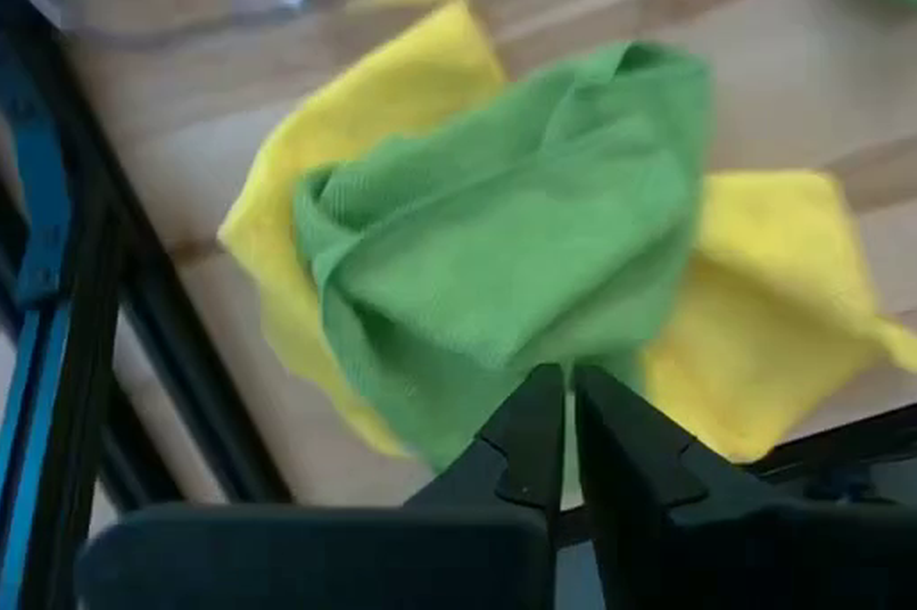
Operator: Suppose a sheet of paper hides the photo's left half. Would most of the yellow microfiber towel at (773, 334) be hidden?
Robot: no
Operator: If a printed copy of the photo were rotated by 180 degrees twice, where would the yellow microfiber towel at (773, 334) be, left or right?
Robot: right
